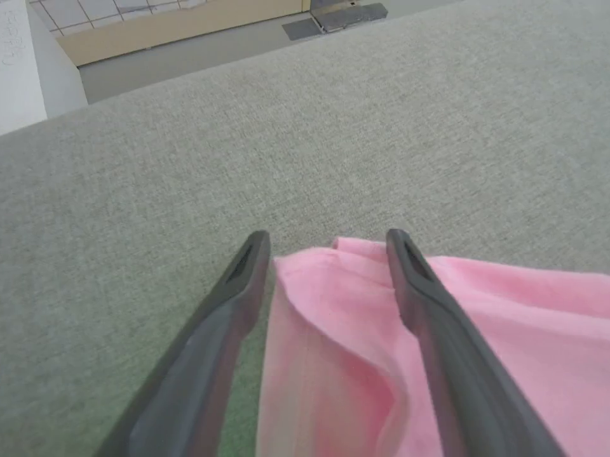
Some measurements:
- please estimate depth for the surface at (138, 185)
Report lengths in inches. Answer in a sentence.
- The distance between the lens and the surface at (138, 185) is 4.9 inches.
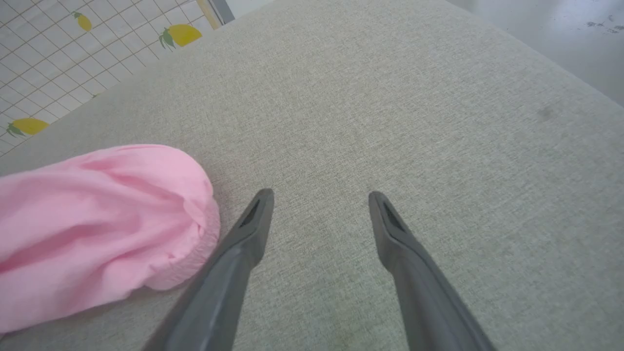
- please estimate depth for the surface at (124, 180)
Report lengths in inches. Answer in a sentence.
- The distance between the lens and the surface at (124, 180) is 5.7 inches.
